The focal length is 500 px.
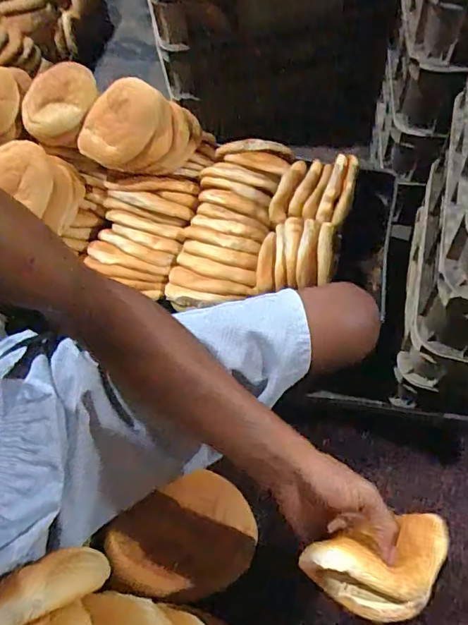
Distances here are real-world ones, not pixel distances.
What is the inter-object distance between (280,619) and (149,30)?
171.3 cm

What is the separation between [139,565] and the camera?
21.58 inches

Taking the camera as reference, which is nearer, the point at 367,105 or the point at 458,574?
the point at 458,574

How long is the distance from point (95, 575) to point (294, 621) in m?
0.285

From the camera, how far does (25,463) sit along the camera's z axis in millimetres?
476

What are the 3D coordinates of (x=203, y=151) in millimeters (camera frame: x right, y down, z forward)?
(-60, -314, 971)

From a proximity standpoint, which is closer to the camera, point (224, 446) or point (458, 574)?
point (224, 446)

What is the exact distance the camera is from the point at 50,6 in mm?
1323

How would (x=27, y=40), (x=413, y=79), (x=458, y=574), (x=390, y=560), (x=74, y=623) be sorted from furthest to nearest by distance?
1. (x=27, y=40)
2. (x=413, y=79)
3. (x=458, y=574)
4. (x=390, y=560)
5. (x=74, y=623)

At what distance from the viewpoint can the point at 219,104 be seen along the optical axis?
120.7 cm

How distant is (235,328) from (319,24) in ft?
3.005

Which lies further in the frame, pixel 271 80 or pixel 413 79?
pixel 271 80

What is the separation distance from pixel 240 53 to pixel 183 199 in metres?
0.416

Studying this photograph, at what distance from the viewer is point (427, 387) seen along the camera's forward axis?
0.851 metres

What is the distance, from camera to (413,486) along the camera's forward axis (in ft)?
2.098

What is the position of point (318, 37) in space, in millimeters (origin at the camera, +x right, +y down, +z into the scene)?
(190, -621, 1125)

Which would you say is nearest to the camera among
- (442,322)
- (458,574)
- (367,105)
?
(458,574)

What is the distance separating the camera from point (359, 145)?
1.236 meters

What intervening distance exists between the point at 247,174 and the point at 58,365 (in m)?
0.551

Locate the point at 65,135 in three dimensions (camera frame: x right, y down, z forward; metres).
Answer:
(-0.300, -0.315, 0.891)

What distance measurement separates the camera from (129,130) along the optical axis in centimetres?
86.8

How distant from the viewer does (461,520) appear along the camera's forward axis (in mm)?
622

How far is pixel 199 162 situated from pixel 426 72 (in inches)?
17.03
